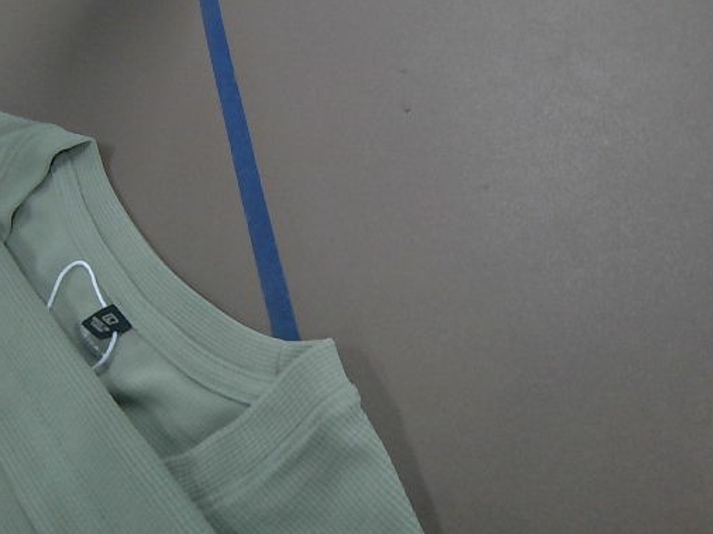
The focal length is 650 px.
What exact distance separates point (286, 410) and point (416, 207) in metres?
0.091

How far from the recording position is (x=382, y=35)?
0.293m

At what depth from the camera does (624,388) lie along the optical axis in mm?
212

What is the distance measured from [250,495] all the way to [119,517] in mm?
49

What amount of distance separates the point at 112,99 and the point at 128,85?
1.1 centimetres

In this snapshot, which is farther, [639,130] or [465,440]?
[639,130]

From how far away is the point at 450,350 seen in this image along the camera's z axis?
9.06 inches

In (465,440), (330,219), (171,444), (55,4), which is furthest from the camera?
(55,4)

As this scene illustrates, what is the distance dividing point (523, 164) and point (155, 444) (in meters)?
0.174

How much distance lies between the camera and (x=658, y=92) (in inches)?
9.86

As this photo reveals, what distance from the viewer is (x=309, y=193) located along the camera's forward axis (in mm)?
269

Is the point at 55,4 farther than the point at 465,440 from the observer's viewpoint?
Yes

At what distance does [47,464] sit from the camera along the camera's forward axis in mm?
245

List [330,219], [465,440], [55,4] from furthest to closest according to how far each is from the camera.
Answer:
[55,4] → [330,219] → [465,440]

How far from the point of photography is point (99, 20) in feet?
1.125

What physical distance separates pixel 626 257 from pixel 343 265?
0.102 m

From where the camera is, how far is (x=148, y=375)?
25.2cm

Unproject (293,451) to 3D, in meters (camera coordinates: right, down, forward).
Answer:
(-0.022, 0.064, 0.227)

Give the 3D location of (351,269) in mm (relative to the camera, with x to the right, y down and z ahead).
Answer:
(-2, 1, 251)

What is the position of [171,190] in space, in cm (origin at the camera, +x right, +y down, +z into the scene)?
(-8.2, -3.4, 28.7)

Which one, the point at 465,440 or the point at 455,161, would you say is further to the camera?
the point at 455,161

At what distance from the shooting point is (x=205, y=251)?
0.886 feet
